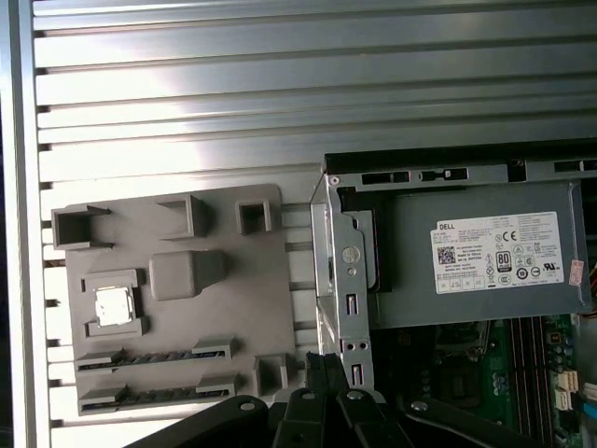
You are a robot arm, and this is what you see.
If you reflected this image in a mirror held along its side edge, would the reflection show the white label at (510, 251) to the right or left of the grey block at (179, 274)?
left
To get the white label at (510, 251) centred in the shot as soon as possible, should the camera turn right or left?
right
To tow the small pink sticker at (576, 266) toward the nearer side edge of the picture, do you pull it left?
no
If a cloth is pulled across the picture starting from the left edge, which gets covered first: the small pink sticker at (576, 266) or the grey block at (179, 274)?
the grey block
